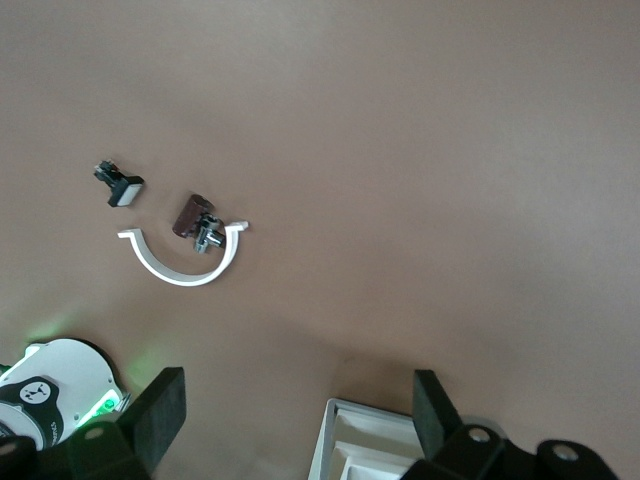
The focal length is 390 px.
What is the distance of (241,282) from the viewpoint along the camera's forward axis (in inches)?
23.70

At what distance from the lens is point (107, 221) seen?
59.7 centimetres

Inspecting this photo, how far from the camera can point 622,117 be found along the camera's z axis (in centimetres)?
46.3

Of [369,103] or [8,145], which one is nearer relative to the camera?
[369,103]

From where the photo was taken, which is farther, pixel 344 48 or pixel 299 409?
pixel 299 409

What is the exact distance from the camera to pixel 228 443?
2.351 ft

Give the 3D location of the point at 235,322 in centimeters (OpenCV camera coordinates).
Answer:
(-14.2, 12.7, 62.8)

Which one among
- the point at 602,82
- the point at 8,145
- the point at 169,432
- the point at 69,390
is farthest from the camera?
the point at 69,390

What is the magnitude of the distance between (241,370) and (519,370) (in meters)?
0.446

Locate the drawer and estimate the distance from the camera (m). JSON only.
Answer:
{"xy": [345, 441], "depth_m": 0.594}

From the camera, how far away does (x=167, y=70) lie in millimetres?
512

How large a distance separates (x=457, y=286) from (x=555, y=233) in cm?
14.7

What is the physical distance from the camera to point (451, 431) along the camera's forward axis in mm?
114

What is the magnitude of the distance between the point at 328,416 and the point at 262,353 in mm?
145

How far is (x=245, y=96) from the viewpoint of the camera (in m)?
0.511

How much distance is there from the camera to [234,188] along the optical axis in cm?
55.4

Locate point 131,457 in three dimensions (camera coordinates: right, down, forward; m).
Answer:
(-0.045, 0.050, 0.089)

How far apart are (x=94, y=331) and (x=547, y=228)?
29.01 inches
